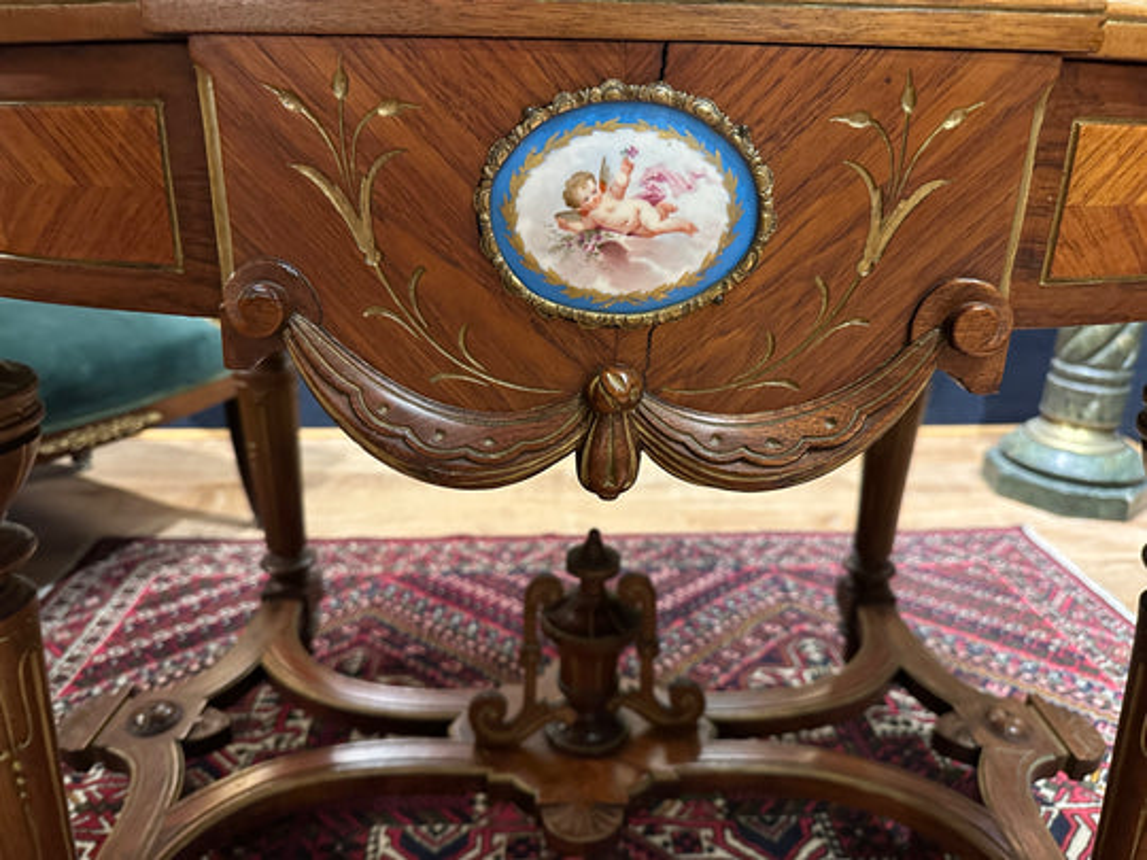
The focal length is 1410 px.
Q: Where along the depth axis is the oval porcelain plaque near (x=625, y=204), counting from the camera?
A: The camera is separated from the oval porcelain plaque near (x=625, y=204) by 58.5 cm.
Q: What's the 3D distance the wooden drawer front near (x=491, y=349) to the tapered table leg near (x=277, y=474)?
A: The distance separating the wooden drawer front near (x=491, y=349) and the tapered table leg near (x=277, y=474) is roughly 55.7 cm.
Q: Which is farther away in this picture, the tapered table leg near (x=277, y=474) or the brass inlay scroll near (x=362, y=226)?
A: Checking the tapered table leg near (x=277, y=474) against the brass inlay scroll near (x=362, y=226), the farther from the camera turns out to be the tapered table leg.
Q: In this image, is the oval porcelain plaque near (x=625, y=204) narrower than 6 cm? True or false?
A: False.
